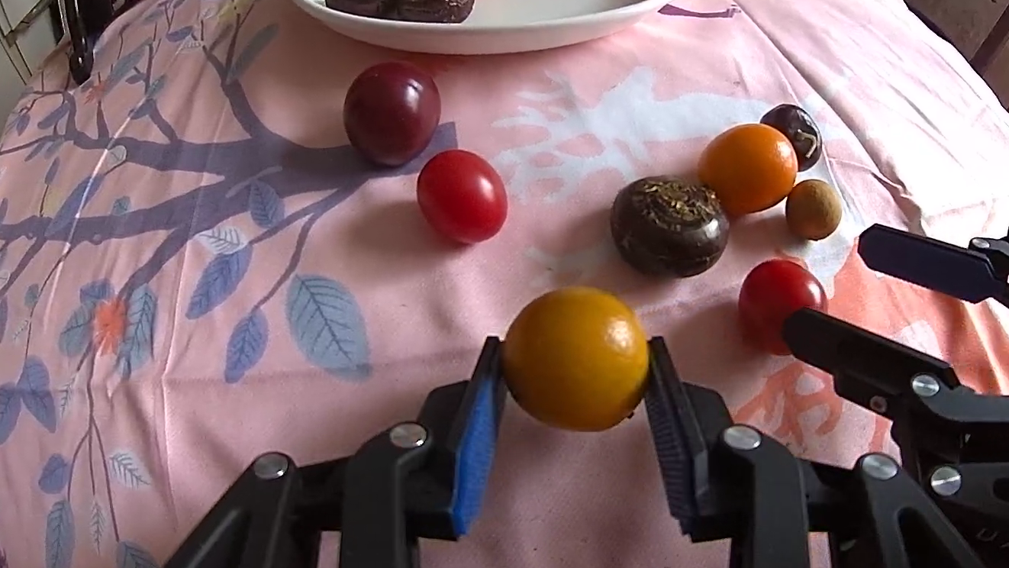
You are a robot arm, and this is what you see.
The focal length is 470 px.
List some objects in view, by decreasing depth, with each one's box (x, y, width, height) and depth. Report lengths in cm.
1. red cherry tomato: [417, 150, 91, 94]; 14.8 cm
2. red cherry tomato: [739, 259, 88, 96]; 13.8 cm

